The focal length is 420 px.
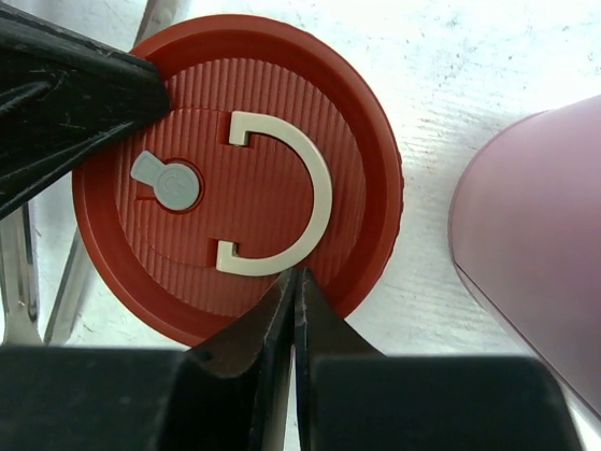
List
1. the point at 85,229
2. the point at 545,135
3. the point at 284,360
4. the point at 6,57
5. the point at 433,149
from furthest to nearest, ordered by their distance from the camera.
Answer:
the point at 433,149
the point at 85,229
the point at 545,135
the point at 6,57
the point at 284,360

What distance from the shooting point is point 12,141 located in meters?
0.12

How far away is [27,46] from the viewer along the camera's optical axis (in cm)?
10.6

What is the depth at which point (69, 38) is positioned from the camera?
11.9 cm

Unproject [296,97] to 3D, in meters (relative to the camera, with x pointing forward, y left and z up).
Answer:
(0.140, 0.001, 0.042)

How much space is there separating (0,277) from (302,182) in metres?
0.19

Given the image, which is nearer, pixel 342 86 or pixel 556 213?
pixel 556 213

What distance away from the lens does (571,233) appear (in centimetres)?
8.2

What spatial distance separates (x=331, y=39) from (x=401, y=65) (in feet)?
0.11

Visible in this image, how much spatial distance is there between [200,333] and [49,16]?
0.581ft

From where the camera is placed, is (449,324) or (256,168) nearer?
(256,168)

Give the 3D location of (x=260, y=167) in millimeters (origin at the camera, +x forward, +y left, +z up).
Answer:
(143, 13, 20)

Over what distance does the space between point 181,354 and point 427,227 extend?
176mm

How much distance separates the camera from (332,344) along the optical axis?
0.08 meters

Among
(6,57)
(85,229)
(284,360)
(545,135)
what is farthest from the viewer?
(85,229)

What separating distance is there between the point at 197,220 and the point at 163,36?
6.1 cm

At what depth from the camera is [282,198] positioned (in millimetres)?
144

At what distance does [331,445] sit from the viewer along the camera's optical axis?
0.03 meters

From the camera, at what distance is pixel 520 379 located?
0.03 m

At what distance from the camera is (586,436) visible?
19.7cm

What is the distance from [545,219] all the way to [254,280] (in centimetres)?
9.4

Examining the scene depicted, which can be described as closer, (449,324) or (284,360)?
(284,360)

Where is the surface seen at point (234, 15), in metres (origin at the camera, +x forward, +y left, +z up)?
(0.133, 0.020, 0.066)
